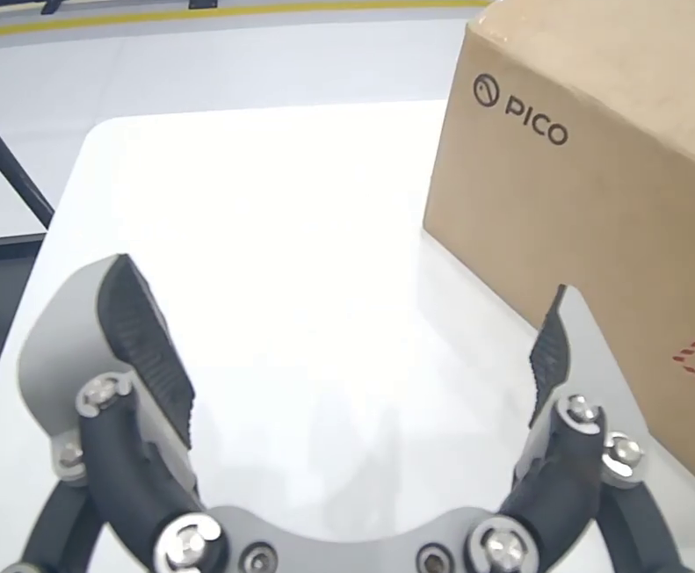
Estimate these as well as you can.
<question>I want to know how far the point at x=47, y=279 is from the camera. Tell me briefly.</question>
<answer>Approximately 32.3 centimeters.</answer>
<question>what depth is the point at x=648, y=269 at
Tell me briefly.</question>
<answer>Somewhere near 20.6 centimeters.</answer>
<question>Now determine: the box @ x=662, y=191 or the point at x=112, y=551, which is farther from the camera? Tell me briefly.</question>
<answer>The point at x=112, y=551, by depth.</answer>
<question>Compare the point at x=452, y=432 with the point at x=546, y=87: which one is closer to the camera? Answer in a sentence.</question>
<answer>The point at x=546, y=87 is closest.</answer>
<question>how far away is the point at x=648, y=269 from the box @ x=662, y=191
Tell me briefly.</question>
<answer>About 4.4 centimeters apart.</answer>
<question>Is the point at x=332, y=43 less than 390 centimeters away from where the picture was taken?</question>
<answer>yes</answer>
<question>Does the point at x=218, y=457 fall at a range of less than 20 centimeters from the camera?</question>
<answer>no</answer>
